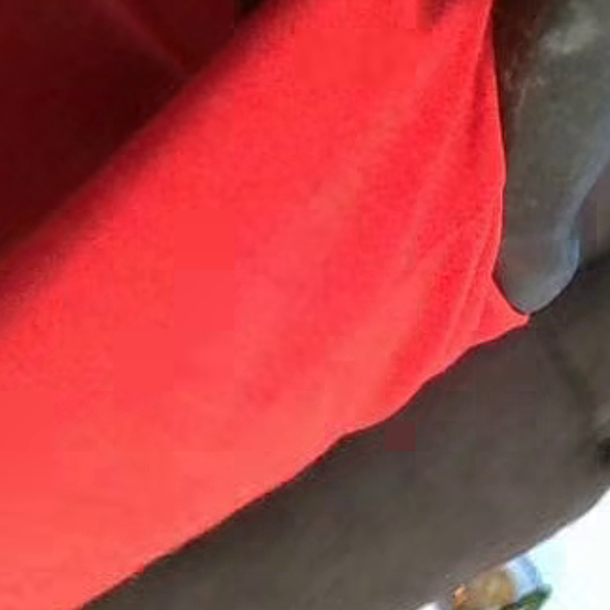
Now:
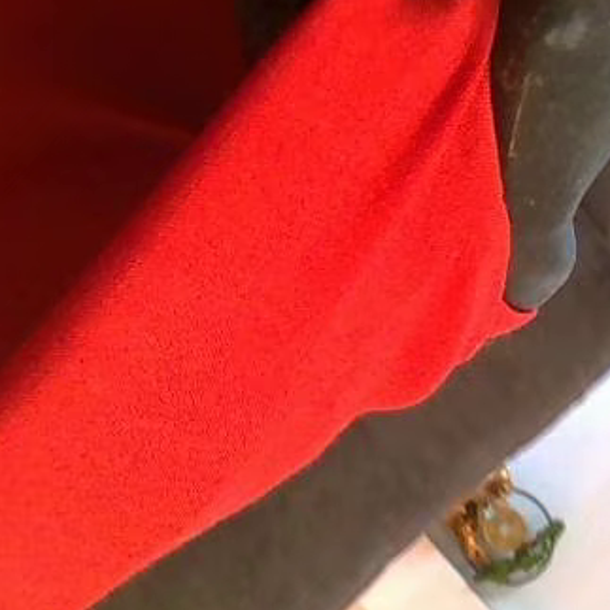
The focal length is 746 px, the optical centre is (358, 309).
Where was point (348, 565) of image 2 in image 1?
out of view
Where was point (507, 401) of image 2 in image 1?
[488, 538]
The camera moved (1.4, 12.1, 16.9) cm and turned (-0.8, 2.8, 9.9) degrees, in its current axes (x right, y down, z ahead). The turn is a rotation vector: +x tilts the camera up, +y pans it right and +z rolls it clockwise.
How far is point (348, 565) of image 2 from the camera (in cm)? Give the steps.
In image 1: out of view, so can't triangulate
Depth by eye ≈ 54.1 cm
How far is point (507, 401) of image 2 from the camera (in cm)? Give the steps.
In image 1: (488, 538)
Lens distortion: small
With the camera's turn undone = (488, 538) rotated by (0.8, -2.8, -9.9) degrees = (486, 503)
Disparity in y = 503 − 401 = 102 px
Pixels from centre = 503 − 309 = 194 px
Depth = (focal length × move down − pixels from centre × move ahead) / disparity = (746 × 12.1 − 194 × 16.9) / 102 = (9026.6 − 3278.6) / 102 = 5748 / 102 = 56.4 cm
